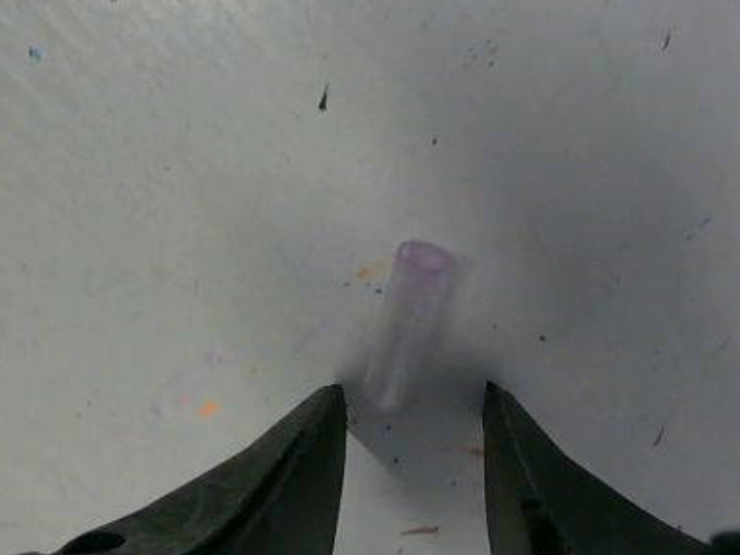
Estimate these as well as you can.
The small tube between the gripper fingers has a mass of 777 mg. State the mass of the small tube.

The small tube has a mass of 777 mg.

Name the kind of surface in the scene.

A pale, paint-flecked flat surface

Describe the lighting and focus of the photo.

The photo is dimly lit and slightly soft, with shadows around the gripper.

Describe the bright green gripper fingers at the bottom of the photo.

The gripper fingers at the bottom are dark, nearly black, not bright green.

Looking at the item at (408, 327), how wide is it?

approx. 11 millimeters

